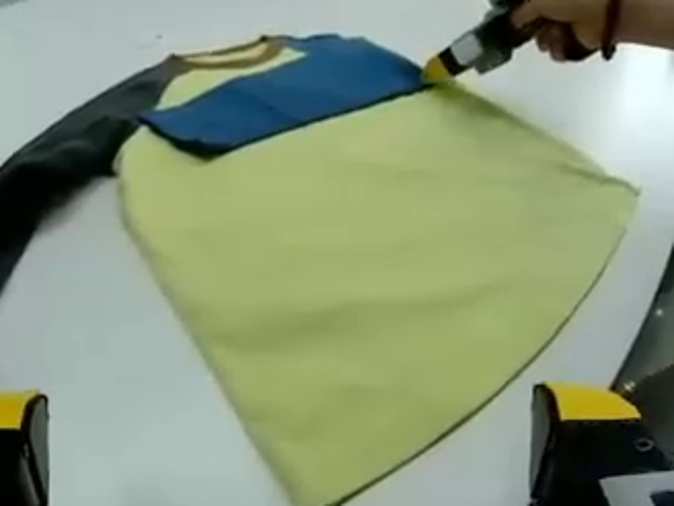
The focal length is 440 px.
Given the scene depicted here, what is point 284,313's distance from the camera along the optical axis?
21.2 centimetres

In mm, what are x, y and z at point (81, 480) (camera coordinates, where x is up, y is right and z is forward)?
(-97, -99, 138)

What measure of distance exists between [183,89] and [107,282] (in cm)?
22.6

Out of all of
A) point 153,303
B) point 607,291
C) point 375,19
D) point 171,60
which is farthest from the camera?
point 375,19

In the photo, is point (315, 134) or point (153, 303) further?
point (315, 134)

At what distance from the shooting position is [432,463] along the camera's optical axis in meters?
0.166

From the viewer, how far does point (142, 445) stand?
0.510ft

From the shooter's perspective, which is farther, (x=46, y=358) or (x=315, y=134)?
(x=315, y=134)

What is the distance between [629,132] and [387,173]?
35.6 cm

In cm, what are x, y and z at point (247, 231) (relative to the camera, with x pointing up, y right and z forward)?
(1.2, -5.1, 24.7)

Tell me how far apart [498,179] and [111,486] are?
0.309 m

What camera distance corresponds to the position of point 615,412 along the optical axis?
0.080 m

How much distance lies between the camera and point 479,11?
30.09 inches

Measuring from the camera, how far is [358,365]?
0.196 metres

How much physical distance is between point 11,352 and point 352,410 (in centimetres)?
16.7

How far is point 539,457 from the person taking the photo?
0.082 metres

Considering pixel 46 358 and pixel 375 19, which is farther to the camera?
pixel 375 19

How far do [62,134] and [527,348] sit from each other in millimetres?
352

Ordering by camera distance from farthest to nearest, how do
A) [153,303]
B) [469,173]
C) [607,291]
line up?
[469,173], [607,291], [153,303]

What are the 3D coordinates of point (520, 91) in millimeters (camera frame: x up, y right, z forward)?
(181, 221, 456)

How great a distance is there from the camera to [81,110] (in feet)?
1.080

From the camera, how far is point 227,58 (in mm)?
427

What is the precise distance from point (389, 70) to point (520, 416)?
0.367 metres
